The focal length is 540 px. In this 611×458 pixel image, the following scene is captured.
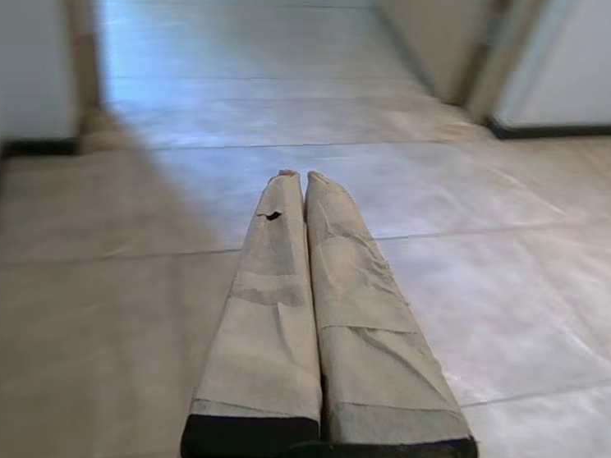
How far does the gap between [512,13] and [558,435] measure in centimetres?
108.2

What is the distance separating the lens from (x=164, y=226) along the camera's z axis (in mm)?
1115

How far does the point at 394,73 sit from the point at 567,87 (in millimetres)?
511

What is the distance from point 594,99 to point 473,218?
0.637 meters

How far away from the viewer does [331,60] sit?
181.9cm

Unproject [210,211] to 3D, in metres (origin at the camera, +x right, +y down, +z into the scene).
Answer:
(-0.213, -0.038, 1.172)

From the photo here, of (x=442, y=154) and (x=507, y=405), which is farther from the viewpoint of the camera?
(x=442, y=154)

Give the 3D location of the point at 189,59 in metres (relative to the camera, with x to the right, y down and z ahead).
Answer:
(-0.376, -0.544, 1.677)

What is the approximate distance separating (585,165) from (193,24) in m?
1.337

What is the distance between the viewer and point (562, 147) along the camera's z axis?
1.621 metres

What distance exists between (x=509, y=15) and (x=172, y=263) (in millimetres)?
1130

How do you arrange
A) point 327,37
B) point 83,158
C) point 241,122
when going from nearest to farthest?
point 83,158 < point 241,122 < point 327,37

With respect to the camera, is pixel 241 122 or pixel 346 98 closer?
pixel 241 122

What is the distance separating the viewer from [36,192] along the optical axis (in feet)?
3.678

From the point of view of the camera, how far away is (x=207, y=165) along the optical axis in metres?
1.286

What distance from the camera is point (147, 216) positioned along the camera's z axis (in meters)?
1.126

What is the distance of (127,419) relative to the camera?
2.641 ft

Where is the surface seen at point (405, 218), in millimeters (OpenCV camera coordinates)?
(225, -23, 1268)

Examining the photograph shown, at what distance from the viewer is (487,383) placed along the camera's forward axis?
3.211ft

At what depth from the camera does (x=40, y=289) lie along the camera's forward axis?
94.1cm

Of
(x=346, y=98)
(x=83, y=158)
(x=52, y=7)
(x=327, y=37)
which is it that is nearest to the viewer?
(x=52, y=7)

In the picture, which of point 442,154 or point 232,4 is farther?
point 232,4

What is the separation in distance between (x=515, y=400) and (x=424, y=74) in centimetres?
119.7
